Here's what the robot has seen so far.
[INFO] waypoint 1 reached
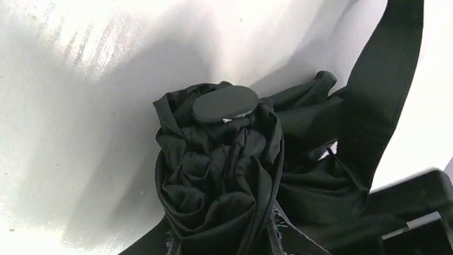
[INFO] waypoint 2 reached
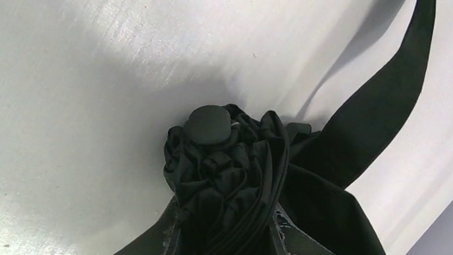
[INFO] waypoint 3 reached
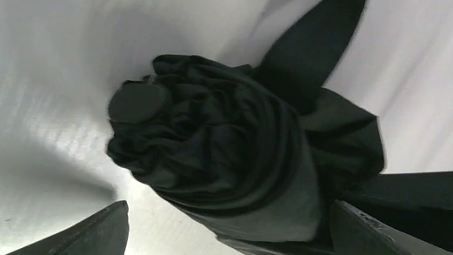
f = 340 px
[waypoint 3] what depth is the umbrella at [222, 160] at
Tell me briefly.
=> About 10.8 centimetres from the camera.
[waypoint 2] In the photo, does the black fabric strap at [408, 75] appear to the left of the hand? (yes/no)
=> No
